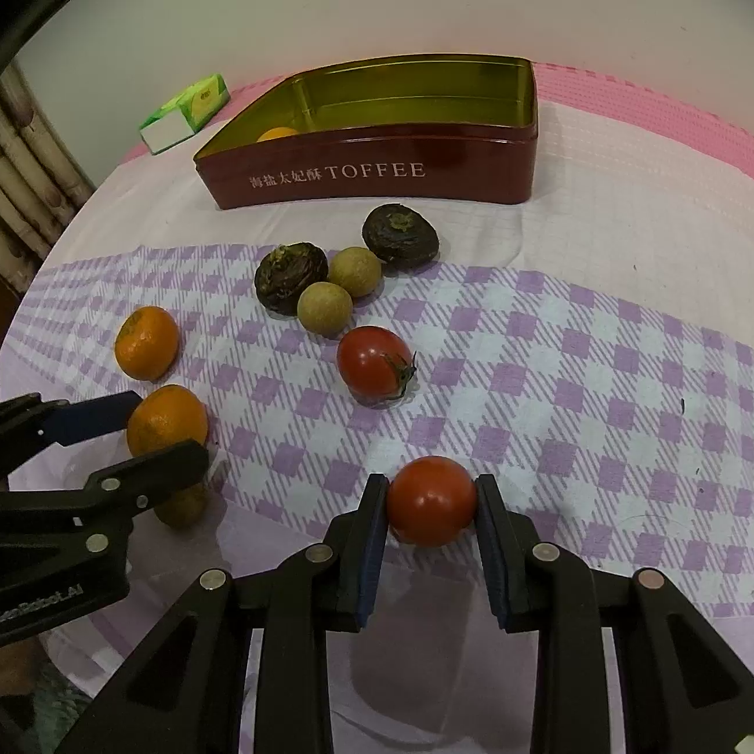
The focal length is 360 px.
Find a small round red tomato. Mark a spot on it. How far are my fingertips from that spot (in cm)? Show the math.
Where the fingertips would meet: at (432, 492), depth ≈ 12.9 cm
Small round red tomato: at (431, 501), depth ≈ 10.0 cm
Ahead = object depth - fingertip depth = 10.0 - 12.9 = -2.9 cm
Right of the fingertips ≈ -0.1 cm
Down from the fingertips ≈ -0.6 cm
Straight-line distance = √(ahead² + right² + down²) = √((-2.9)² + (-0.1)² + (-0.6)²) = 3.0 cm
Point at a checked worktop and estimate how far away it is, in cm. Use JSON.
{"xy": [606, 371], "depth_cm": 14.0}
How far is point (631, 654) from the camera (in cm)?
5.0
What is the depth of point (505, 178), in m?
0.168
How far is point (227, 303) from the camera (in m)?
0.176
